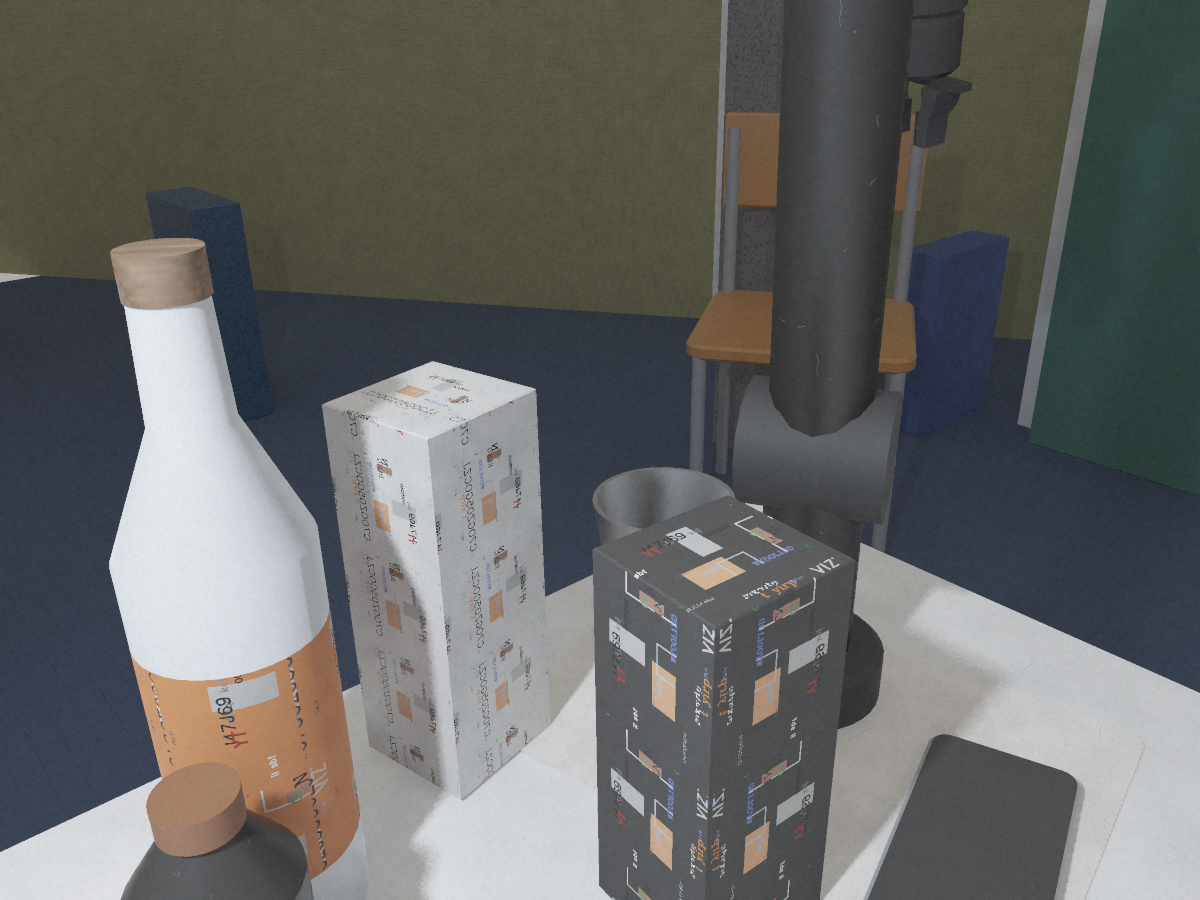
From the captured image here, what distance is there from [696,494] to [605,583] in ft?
0.95

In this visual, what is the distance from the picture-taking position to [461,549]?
1.538 feet

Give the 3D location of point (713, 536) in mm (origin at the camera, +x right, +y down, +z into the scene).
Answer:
(45, 34, 398)

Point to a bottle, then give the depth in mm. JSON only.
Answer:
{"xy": [227, 580], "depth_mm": 359}

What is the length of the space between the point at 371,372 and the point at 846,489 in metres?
2.84

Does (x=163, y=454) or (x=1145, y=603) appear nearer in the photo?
(x=163, y=454)

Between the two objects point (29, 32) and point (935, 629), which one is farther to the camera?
point (29, 32)

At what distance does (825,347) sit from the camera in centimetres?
47.8

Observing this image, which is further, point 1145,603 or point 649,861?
point 1145,603

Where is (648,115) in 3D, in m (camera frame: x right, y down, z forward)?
(0.164, -1.132, 3.425)

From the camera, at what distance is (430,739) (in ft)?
1.69

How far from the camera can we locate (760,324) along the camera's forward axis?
209.1 centimetres

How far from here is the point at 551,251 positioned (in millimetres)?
3713

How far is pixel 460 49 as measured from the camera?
137.74 inches

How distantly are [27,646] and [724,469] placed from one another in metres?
1.54

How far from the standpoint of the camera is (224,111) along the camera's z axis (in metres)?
3.82

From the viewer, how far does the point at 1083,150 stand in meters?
2.33

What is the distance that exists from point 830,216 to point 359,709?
37.7cm
